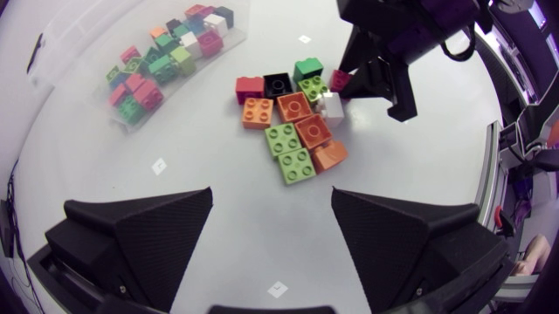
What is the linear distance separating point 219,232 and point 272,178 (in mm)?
84

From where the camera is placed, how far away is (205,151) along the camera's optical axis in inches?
8.74

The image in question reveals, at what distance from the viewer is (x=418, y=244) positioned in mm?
39

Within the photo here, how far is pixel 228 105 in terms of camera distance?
9.52 inches

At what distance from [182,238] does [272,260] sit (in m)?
0.148

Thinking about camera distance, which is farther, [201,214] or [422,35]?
[422,35]

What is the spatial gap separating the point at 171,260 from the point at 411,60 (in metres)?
0.234

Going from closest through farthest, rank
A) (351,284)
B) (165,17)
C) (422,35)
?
(422,35) < (165,17) < (351,284)

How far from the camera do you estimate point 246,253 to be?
18.6cm

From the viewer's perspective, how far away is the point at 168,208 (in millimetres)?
63

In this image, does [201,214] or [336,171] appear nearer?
[201,214]

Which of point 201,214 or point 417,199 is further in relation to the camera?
point 417,199

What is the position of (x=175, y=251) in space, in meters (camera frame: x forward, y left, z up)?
(0.064, 0.038, -0.044)

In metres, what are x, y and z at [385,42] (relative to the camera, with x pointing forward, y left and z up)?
(0.142, -0.104, 0.092)

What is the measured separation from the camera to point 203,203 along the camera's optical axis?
0.092 m

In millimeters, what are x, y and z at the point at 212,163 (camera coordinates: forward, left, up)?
(218, 67, -24)

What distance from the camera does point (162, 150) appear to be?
0.221 metres

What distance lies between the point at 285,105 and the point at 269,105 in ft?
0.066

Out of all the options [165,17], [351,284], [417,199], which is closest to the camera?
[165,17]

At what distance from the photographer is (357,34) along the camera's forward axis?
19.2cm

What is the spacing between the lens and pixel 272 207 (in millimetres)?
204

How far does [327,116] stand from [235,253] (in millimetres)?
178

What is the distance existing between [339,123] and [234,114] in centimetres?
13.0
